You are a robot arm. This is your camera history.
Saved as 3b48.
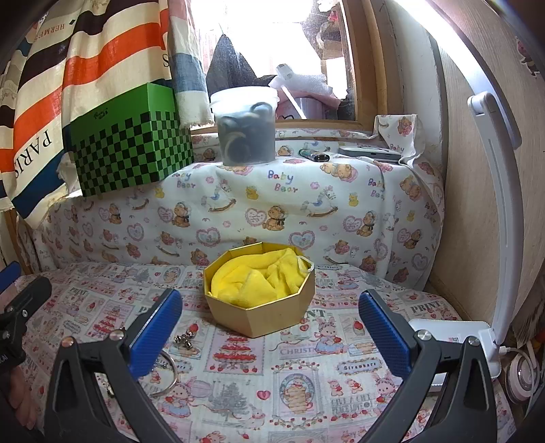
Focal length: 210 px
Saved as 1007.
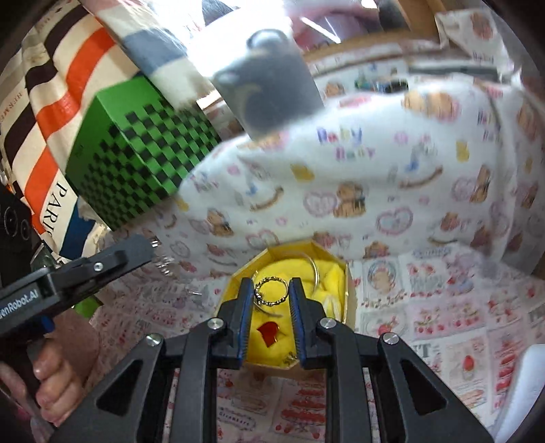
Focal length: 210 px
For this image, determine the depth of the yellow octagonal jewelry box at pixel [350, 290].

15cm.

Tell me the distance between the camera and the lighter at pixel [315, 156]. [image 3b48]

26cm.

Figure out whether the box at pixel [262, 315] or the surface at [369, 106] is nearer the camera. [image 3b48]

The box at pixel [262, 315].

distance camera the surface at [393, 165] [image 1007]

12cm.

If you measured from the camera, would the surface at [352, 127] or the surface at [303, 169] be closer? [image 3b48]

The surface at [303, 169].

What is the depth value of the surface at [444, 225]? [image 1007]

15cm.

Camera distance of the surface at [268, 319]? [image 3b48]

18cm.

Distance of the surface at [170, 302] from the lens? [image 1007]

29cm.

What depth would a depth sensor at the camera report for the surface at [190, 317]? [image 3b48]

21cm.

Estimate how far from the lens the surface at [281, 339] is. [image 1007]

16cm.

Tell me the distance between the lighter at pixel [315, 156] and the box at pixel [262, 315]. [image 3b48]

20cm.

